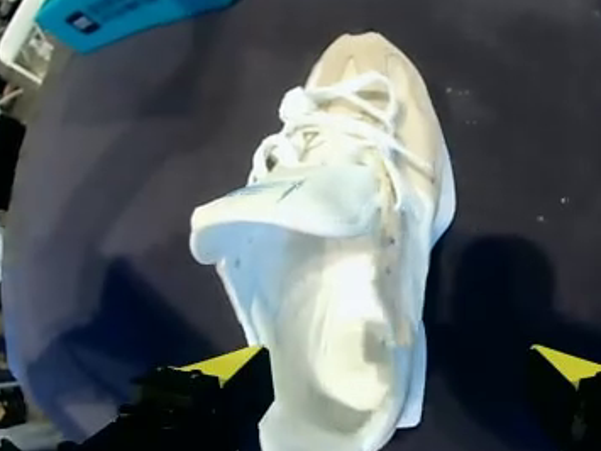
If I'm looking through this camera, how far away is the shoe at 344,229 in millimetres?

115 mm.

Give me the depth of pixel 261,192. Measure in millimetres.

120 mm.

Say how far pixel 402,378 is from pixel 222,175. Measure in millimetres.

233 mm.

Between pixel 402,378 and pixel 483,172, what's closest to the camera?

Pixel 402,378.

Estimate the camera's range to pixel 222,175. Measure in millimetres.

319 mm.

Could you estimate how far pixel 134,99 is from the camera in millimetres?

403 mm.

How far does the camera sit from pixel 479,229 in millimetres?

223 mm.

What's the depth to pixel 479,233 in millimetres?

223 mm.

